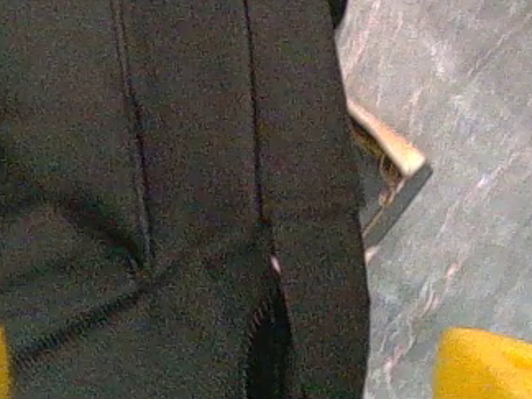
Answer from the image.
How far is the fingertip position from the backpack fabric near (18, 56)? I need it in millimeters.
136 millimeters
